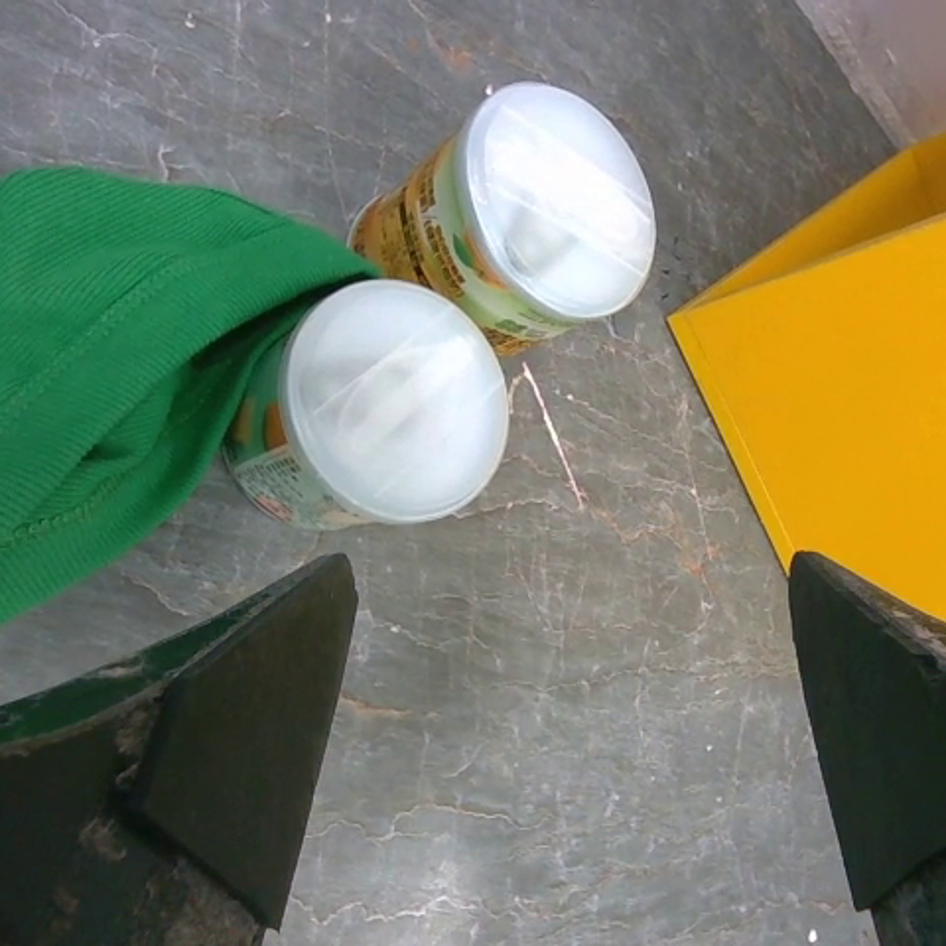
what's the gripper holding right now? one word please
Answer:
nothing
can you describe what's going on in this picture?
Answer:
two cylindrical containers with whitish lids stand close together on a grey, scratched surface, with a green ribbed cloth to the left and a yellow box-like object to the right. two dark gripper jaws reach in from the bottom corners, open and empty.
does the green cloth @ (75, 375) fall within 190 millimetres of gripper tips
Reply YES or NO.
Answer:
YES
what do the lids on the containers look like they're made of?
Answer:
translucent plastic
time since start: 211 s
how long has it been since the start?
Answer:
it's been 211 seconds since the start.
